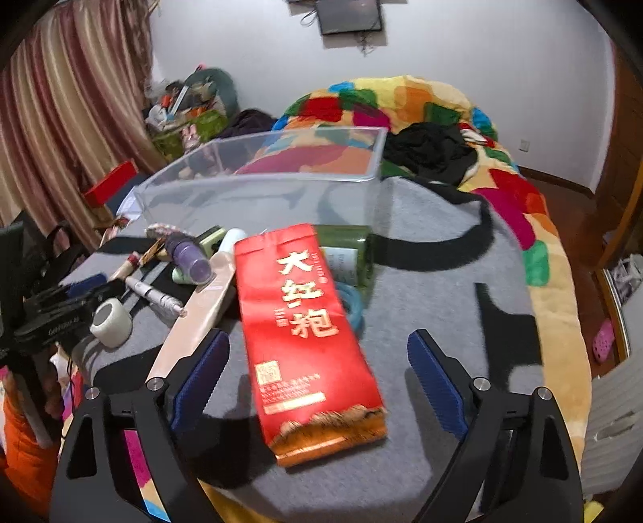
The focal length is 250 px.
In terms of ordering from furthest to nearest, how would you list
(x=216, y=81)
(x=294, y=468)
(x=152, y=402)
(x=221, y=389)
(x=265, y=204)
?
(x=216, y=81) > (x=265, y=204) > (x=221, y=389) > (x=294, y=468) > (x=152, y=402)

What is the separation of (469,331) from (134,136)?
6.947ft

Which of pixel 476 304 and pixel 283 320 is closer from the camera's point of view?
pixel 283 320

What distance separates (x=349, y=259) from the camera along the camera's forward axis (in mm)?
148

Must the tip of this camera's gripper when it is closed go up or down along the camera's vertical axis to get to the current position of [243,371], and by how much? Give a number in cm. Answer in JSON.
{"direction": "down", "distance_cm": 2.6}

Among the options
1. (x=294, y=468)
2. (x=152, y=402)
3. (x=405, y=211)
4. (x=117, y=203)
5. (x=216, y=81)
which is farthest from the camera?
(x=216, y=81)

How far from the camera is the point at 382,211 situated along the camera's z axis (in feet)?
0.813

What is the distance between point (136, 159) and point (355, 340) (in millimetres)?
2052

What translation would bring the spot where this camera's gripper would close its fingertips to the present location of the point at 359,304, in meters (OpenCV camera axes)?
(0.025, -0.014, 0.018)

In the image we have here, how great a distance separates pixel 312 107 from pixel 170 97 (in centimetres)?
157.5

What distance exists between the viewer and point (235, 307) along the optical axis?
17.2 centimetres

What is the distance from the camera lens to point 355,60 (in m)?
1.189

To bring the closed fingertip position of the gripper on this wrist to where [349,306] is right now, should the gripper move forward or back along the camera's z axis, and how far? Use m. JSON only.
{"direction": "forward", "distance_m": 0.024}

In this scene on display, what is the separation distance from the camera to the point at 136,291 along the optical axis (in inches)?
7.40

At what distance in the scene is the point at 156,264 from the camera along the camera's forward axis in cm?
23.2

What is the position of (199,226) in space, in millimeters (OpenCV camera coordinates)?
(-118, -41, 231)

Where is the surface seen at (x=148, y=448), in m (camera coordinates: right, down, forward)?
(-0.042, 0.046, 0.039)

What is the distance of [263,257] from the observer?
0.150 metres

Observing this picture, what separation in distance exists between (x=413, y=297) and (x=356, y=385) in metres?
0.088

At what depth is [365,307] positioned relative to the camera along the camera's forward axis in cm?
16.5

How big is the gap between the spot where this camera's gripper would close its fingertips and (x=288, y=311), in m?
0.020

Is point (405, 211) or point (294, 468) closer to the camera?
point (294, 468)

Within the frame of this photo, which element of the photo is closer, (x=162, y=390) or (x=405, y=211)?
(x=162, y=390)

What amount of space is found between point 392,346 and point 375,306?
3.3 cm

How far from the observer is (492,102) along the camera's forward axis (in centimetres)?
108.2

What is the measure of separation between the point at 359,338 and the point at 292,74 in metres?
1.856

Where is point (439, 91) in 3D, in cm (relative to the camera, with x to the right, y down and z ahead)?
(43.5, -61.9, 63.2)
